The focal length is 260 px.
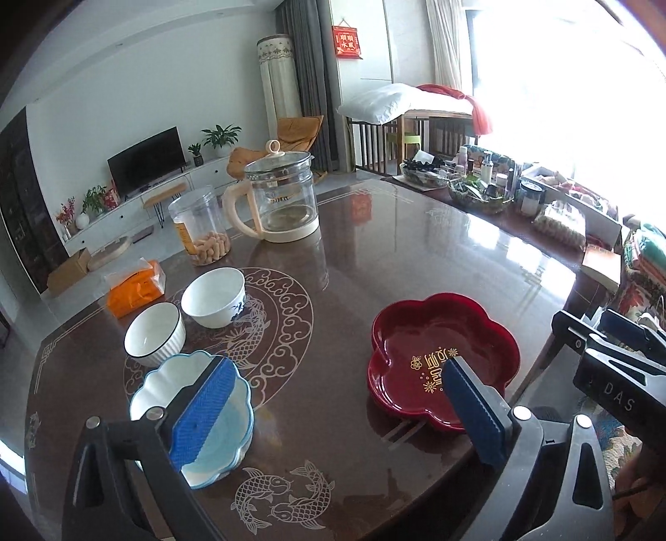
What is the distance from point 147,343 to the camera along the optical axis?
323mm

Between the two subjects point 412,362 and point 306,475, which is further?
point 412,362

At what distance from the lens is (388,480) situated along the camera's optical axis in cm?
20.0

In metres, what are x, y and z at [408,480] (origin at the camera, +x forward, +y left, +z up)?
(0.197, -0.072, -0.196)

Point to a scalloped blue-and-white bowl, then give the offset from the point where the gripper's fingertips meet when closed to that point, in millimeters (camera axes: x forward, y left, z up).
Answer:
(146,395), offset (109, 245, -106)

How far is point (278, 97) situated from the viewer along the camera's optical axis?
83.93 inches

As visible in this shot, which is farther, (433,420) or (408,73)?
(408,73)

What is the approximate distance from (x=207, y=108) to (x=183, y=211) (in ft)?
8.554

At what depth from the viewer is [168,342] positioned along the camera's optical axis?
0.953ft

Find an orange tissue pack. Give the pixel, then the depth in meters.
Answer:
[135, 287], 0.422 meters

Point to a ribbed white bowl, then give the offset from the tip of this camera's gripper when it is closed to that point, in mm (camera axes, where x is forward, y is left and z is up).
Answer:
[154, 339], offset (201, 295, -51)

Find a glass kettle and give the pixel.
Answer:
[283, 200]

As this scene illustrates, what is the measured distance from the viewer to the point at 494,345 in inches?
10.59

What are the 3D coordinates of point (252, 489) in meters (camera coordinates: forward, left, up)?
(0.197, 0.089, -0.215)

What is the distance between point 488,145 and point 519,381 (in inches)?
127.48

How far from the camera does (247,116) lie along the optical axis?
2.304 meters

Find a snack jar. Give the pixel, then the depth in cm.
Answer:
[202, 229], 48.7 cm

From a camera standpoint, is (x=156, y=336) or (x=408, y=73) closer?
(x=156, y=336)

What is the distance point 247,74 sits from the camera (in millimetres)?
2013

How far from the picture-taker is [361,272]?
454 millimetres

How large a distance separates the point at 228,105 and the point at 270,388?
118.93 inches

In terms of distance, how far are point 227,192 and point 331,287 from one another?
0.958 feet
